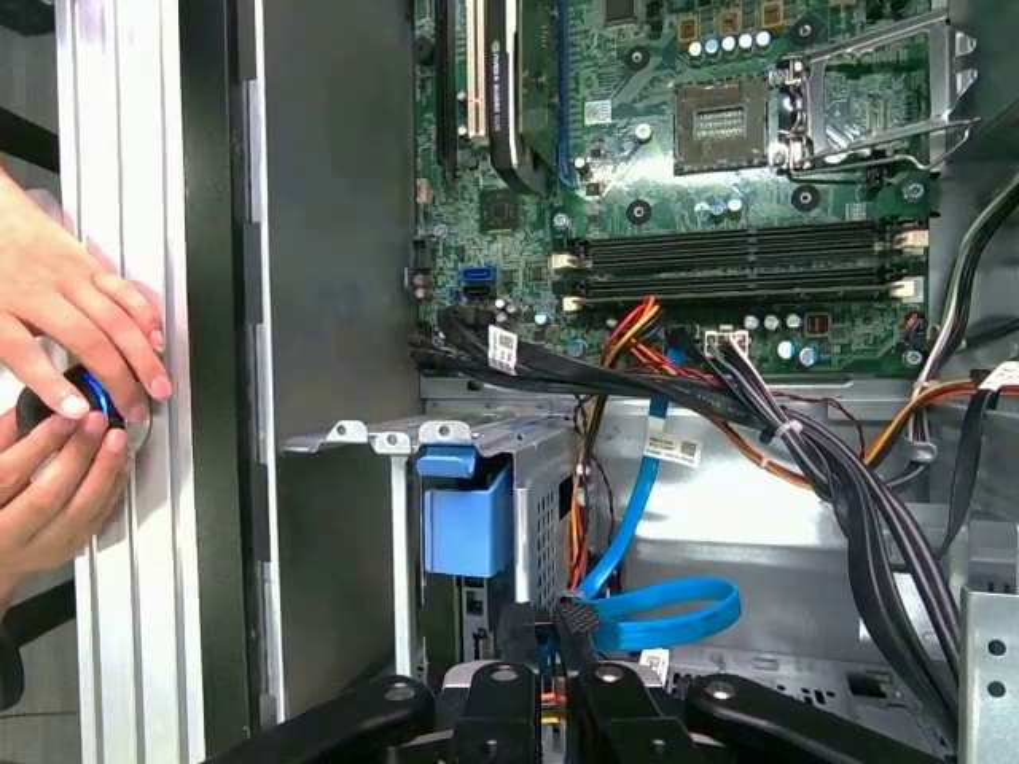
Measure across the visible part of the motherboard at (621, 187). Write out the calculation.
True size ≈ 24.4 cm
Edges: (416, 187), (935, 187)
Size in the image = 935 − 416 = 519 px
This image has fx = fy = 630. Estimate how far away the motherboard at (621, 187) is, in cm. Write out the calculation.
Distance = focal length × true size / size in the image = 630 × 24.4 / 519 = 29.6 cm
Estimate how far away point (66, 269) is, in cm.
40.2
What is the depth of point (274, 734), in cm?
9.6
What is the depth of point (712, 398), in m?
0.248
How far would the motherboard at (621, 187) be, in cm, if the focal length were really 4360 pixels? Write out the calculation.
Distance = focal length × true size / size in the image = 4360 × 24.4 / 519 = 205.0 cm
